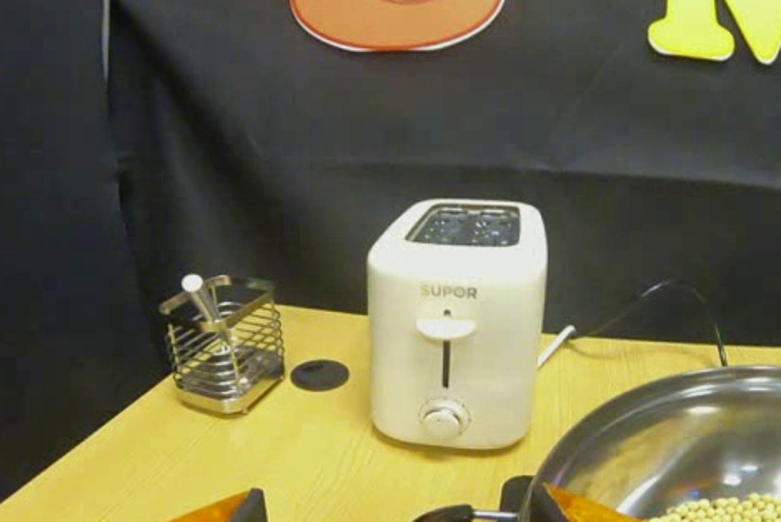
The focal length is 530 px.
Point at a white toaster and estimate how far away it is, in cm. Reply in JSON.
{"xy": [457, 266], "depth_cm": 33.8}
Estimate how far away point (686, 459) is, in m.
0.260
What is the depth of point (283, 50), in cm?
61.7
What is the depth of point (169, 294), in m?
0.734
